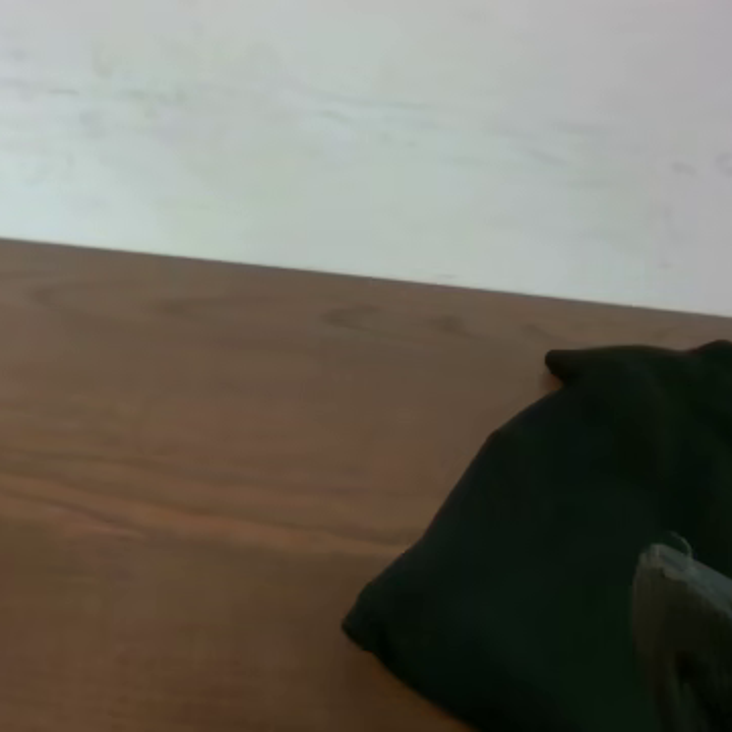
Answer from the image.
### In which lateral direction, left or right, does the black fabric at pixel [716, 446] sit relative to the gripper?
right

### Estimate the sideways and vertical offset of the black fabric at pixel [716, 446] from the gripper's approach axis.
257mm to the right; 145mm down

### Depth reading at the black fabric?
407mm

